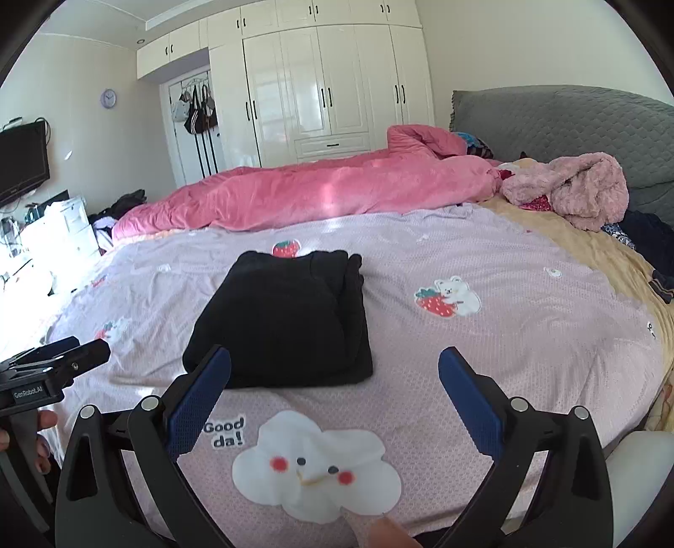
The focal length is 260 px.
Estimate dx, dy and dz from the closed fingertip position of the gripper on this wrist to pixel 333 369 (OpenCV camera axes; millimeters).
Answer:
(-2, 47, 95)

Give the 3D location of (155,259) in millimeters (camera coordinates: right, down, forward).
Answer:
(-479, -47, 569)

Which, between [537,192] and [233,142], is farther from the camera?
[233,142]

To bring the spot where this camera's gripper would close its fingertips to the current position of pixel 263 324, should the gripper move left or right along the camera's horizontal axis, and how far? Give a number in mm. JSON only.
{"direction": "left", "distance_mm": 73}

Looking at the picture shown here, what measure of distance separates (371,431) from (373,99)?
2.90m

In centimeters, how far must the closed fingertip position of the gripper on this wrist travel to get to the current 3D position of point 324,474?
11.9

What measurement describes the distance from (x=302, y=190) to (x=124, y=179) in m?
2.60

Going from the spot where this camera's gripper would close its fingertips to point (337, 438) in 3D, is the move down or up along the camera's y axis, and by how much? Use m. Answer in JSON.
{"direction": "down", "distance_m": 0.094}

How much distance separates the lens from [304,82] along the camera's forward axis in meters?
2.10

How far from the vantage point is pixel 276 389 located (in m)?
0.24

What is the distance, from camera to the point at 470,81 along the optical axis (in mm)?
1578

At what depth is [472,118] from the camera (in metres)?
1.42

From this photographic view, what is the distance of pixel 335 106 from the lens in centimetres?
226.6

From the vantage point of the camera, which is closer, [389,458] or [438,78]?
[389,458]

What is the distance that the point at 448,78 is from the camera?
1.89 meters

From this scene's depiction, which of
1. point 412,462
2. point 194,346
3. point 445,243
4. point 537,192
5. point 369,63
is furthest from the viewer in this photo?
point 369,63

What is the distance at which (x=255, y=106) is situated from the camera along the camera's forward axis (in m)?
2.17

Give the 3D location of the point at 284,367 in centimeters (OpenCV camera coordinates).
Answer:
(-4.7, 8.4, 22.7)

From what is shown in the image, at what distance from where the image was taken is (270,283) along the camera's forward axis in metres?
0.32

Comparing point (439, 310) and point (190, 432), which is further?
point (439, 310)

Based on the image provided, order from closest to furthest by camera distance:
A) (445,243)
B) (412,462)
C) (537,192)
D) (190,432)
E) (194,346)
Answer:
(190,432), (412,462), (194,346), (445,243), (537,192)

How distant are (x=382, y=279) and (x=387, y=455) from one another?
26.6cm

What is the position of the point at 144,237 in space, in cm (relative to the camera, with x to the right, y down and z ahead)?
(-75.2, -15.8, 81.1)

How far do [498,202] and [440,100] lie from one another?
7.700 ft

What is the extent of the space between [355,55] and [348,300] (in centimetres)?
287.7

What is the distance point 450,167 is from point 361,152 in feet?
6.94

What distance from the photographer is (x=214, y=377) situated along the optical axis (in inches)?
3.53
